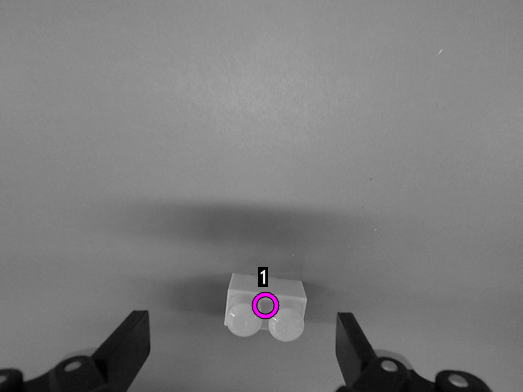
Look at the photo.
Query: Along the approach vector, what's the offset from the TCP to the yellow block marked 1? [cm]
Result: ~9 centimeters.
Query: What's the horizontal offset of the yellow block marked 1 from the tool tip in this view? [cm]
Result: 1 centimeter right.
